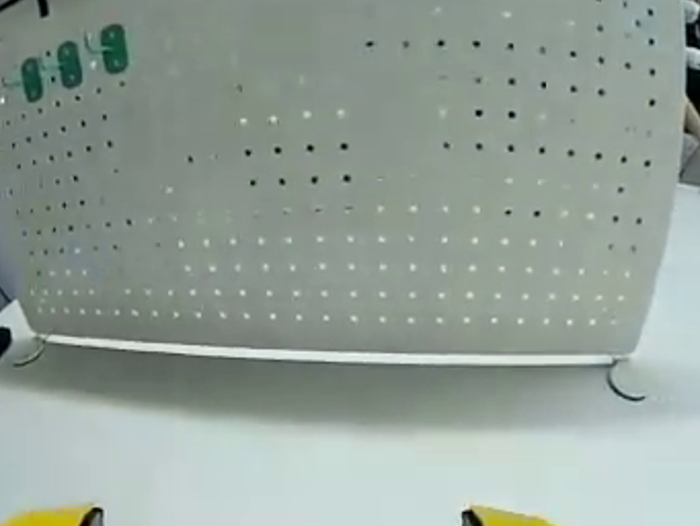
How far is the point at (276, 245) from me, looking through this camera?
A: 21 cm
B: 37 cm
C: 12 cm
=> B
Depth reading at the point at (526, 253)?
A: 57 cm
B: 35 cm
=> B
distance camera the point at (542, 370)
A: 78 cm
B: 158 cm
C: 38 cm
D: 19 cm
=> C
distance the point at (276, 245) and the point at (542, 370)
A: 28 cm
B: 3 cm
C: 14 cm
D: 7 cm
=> A
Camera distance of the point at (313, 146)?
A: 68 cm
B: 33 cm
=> B
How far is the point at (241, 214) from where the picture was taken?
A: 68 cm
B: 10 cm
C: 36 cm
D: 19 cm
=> C
